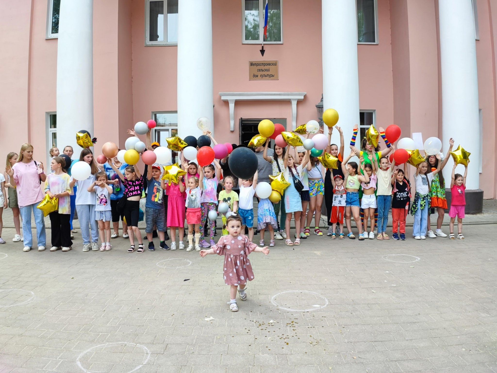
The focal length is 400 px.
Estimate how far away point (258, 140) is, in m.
6.688
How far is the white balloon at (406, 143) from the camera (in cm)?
754.3
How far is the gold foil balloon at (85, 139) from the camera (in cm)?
723.8
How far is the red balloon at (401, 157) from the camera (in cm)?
734.0
